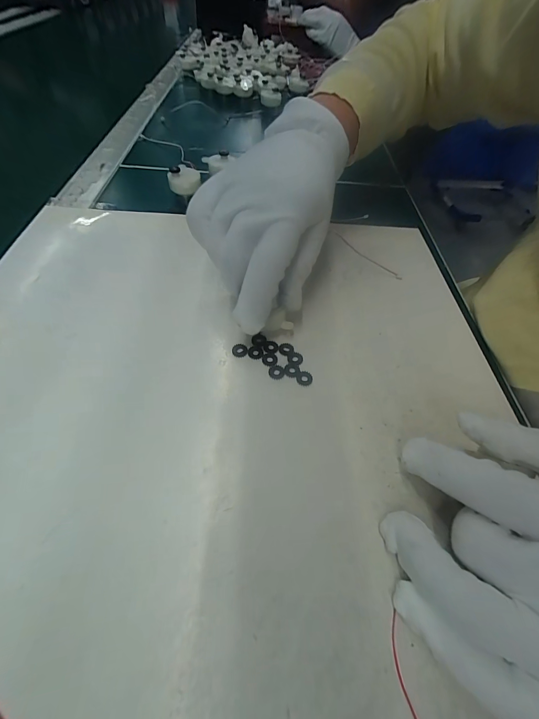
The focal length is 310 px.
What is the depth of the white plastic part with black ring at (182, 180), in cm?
30.9
